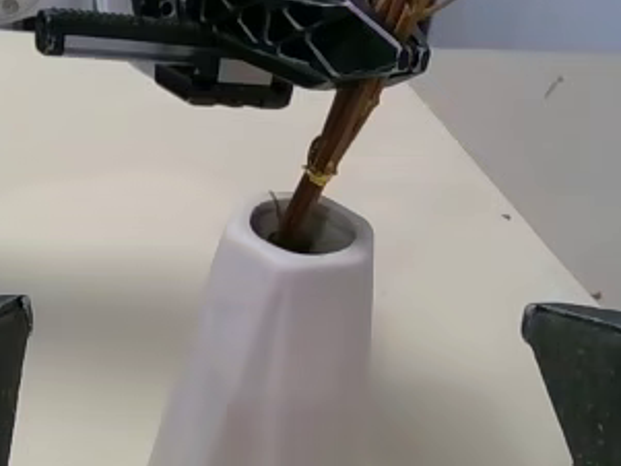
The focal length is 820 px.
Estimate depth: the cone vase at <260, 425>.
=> The camera is 238 millimeters from the cone vase at <260, 425>.
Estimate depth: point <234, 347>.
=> The camera is 233 millimeters from point <234, 347>.
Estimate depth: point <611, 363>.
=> The camera is 90 millimeters from point <611, 363>.
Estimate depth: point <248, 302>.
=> The camera is 227 millimeters from point <248, 302>.
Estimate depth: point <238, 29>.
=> The camera is 219 millimeters from point <238, 29>.
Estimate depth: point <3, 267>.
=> The camera is 446 millimeters from point <3, 267>.
